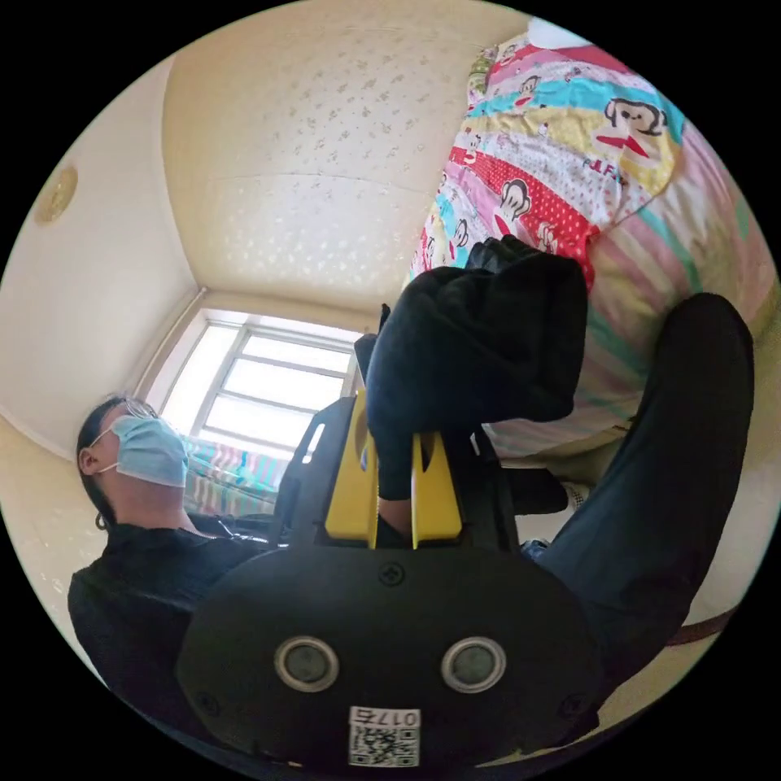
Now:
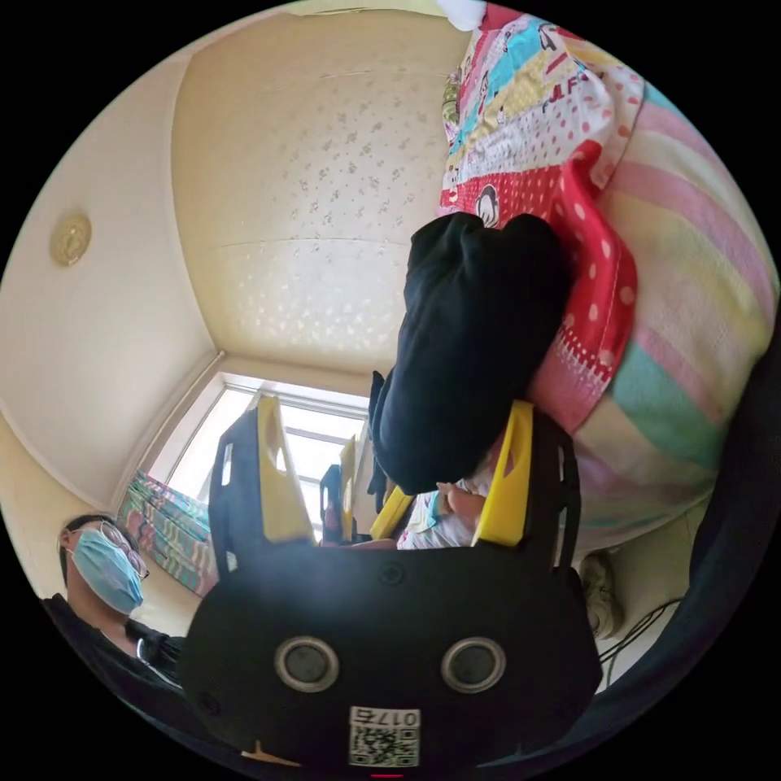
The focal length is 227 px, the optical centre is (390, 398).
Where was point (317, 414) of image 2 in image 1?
[304, 348]
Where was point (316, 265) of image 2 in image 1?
[315, 200]
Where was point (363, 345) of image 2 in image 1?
[353, 281]
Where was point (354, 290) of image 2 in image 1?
[351, 227]
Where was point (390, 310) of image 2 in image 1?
[385, 249]
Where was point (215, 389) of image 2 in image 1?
[197, 326]
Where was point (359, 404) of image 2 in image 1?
[347, 339]
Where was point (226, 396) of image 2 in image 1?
[209, 333]
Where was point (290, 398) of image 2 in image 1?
[276, 331]
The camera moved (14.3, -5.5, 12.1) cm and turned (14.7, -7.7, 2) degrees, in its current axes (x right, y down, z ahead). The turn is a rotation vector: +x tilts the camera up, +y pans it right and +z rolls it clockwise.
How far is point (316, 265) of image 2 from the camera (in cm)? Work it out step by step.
Same point in image 1: (315, 200)
Lens distortion: too large to triangulate
Depth by eye ≈ 138.8 cm
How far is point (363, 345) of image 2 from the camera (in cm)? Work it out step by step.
Same point in image 1: (353, 281)
Lens distortion: too large to triangulate
Depth by eye ≈ 185.9 cm
